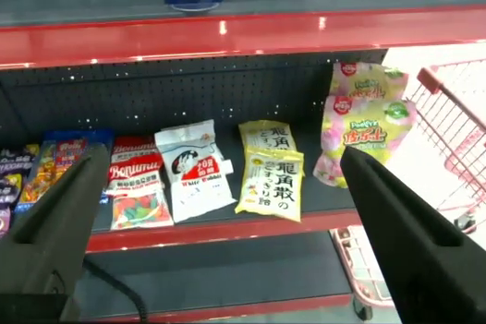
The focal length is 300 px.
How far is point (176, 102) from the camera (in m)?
0.750
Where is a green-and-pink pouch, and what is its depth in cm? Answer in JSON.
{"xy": [362, 115], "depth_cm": 59.4}
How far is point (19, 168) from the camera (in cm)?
70.6
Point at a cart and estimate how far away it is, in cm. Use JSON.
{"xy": [460, 166], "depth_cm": 59.8}
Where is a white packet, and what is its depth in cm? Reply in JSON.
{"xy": [192, 171], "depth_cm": 66.5}
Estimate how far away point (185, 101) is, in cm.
74.8
